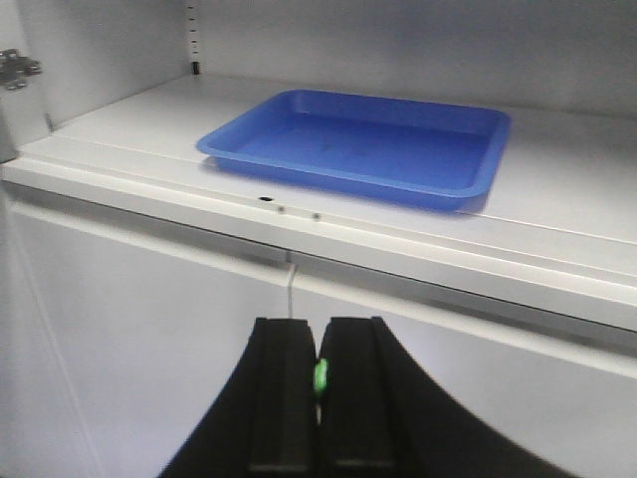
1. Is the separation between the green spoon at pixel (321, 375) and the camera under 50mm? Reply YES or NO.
NO.
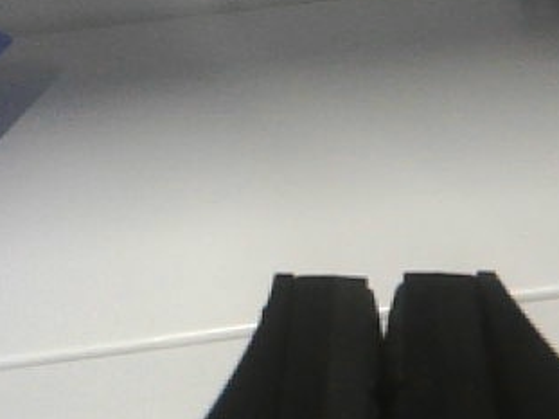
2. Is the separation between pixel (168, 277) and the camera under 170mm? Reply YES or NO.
NO.
